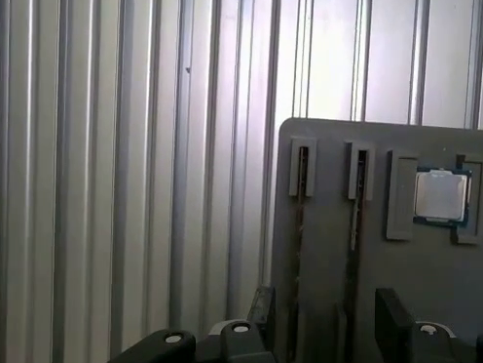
Quick check: width of the square silver processor chip at (441,189)? Reply in plain English.
That'd be about 3.2 centimetres.
distance camera the grey parts holder at (450,274)
Reply in plain English.
Somewhere near 25.9 centimetres.
